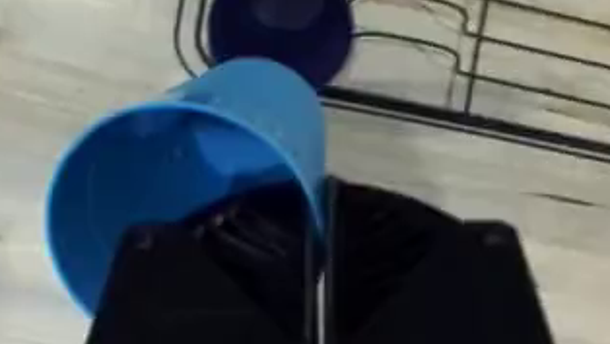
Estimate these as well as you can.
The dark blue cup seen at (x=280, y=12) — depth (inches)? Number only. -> 15.8
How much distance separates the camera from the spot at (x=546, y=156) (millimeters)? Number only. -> 502
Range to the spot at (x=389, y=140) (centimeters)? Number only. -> 48.9
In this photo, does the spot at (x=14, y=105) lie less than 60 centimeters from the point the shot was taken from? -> yes
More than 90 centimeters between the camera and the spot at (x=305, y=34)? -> no
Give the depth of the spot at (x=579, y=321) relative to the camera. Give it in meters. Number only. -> 0.513
